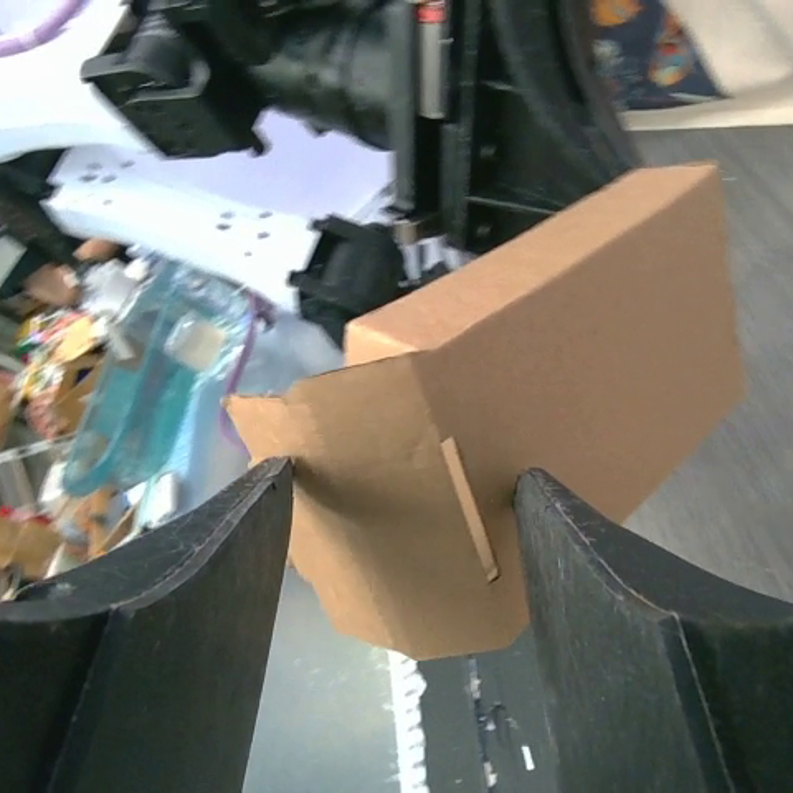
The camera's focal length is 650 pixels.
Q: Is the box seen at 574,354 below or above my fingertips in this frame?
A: The box seen at 574,354 appears above the fingertips in the frame.
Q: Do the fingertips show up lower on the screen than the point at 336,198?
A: Yes.
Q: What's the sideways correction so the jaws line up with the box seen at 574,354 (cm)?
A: Seen from the wrist camera, the box seen at 574,354 is offset from the fingertips by 4.0cm right.
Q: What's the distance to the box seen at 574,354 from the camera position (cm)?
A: The box seen at 574,354 appears at a camera distance of 15.2cm.
